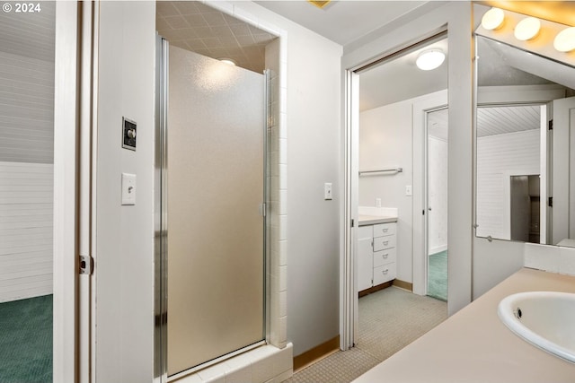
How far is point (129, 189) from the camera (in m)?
0.93
